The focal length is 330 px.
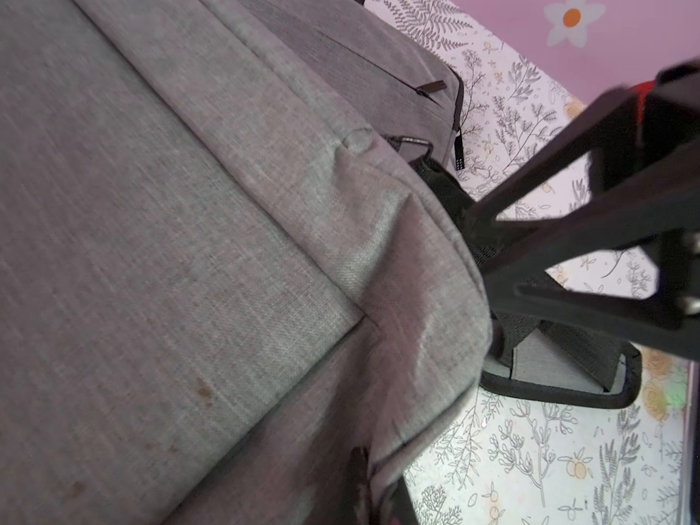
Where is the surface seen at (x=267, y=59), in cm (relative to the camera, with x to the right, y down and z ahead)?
(-2.6, -6.0, 10.8)

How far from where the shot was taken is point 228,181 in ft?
0.34

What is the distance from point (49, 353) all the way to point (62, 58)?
0.08 m

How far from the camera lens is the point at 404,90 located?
0.27 meters

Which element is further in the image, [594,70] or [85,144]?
[594,70]

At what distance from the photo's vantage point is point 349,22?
27.3cm

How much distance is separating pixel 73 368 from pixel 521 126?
381 mm

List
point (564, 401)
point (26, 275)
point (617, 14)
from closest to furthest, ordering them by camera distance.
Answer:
1. point (26, 275)
2. point (564, 401)
3. point (617, 14)

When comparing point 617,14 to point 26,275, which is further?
point 617,14

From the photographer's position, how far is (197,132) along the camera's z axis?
10.5 cm

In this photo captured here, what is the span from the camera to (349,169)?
0.329 ft

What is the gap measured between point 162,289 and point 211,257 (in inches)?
0.57

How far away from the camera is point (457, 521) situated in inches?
7.86

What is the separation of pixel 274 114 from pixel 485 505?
0.808 feet

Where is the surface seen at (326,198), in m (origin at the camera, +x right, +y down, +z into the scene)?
(-0.007, -0.018, 0.101)

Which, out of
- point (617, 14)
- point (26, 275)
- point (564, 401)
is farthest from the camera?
point (617, 14)

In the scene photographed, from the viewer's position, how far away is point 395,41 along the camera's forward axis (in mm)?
283

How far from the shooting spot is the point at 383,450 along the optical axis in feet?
0.27

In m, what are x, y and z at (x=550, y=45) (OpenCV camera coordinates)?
(0.249, -0.251, 0.387)

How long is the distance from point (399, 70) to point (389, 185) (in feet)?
0.72

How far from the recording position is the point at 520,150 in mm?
318

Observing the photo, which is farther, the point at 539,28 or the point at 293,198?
the point at 539,28

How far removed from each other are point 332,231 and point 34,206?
0.261 feet
